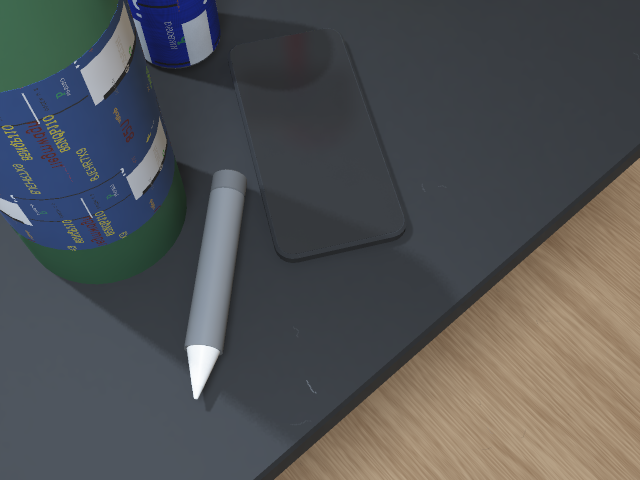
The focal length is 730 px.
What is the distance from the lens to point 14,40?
8.80 inches

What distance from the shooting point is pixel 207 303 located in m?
0.352

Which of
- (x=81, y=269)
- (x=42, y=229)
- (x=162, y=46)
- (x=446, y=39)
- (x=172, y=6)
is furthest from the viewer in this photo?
(x=446, y=39)

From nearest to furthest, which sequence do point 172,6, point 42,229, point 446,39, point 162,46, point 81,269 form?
point 42,229 → point 81,269 → point 172,6 → point 162,46 → point 446,39

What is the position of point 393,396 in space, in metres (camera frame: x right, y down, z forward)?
(0.106, 0.226, 1.047)

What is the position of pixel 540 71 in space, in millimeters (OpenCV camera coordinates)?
(135, -103, 444)

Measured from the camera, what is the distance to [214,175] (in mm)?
390

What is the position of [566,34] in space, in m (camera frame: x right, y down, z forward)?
(0.155, -0.130, 0.458)

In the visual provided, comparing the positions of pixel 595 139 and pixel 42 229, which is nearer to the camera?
pixel 42 229

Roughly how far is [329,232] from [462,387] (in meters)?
0.735

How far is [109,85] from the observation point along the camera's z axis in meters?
0.268

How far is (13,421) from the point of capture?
1.129ft

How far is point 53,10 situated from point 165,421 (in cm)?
19.8

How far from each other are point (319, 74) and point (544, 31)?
14.9cm

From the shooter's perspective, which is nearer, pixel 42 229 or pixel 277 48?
pixel 42 229

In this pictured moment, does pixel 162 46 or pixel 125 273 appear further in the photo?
pixel 162 46

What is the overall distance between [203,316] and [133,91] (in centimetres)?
11.6

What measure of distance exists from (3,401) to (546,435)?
0.847 m

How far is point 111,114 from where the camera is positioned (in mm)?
278

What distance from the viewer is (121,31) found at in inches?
10.39

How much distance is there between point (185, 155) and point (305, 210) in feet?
0.263

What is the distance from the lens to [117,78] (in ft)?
0.889

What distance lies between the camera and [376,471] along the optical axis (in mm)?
999
